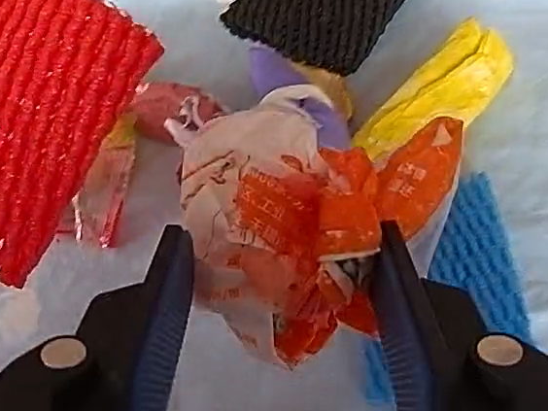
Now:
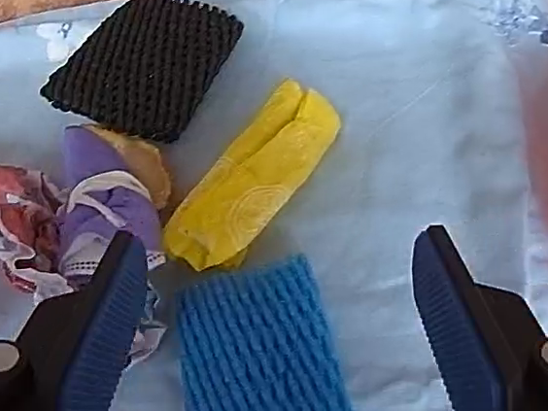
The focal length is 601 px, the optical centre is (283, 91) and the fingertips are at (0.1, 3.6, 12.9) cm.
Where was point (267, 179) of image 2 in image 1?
[451, 104]
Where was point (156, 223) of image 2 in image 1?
[345, 135]
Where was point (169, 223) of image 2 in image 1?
[356, 137]
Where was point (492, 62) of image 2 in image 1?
out of view
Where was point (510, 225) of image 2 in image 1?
out of view
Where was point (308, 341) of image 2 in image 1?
[488, 251]
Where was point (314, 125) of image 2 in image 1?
[494, 61]
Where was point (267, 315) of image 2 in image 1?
[449, 226]
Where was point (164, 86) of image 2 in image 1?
[345, 23]
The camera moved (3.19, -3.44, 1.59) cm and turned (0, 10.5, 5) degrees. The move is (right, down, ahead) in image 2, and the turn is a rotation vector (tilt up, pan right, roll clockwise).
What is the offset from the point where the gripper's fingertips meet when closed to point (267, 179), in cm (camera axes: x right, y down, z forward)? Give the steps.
Match in image 1: (451, 104)
Lens distortion: small
With the camera's turn undone = (451, 104) rotated by (0, -10.5, -5) degrees = (337, 94)
Shift in y = 94 - 179 = -85 px
Pixels from centre = 94 - 91 = 3 px
Depth = (focal length * move down - pixels from centre * move ahead) / shift = (601 * (-3.44) - 3 * 1.59) / (-85) = (-2067.44 - 4.77) / (-85) = -2072.21 / (-85) = 24.4 cm
Right of the camera = (x - centre x) * depth / focal length = (267 - 283) * 24.4 / 601 = -0.6 cm
Down from the camera = (y - centre y) * depth / focal length = (179 - 91) * 24.4 / 601 = 3.6 cm
From the fingertips = (right, down, depth) - fingertips = (-0.6, 3.6, 24.4) - (0.1, 3.6, 12.9) = (-0.7, 0.0, 11.5) cm
Between the fingers? no
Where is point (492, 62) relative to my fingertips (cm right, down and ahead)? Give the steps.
Match in image 1: out of view, so can't triangulate
Estimated depth ≈ 27.6 cm
Right of the camera ≈ 10.0 cm
Down from the camera ≈ -1.4 cm
From the fingertips = (right, down, depth) - fingertips = (10.0, -1.4, 27.6) - (0.1, 3.6, 12.9) = (9.9, -5.0, 14.7) cm
Between the fingers? no
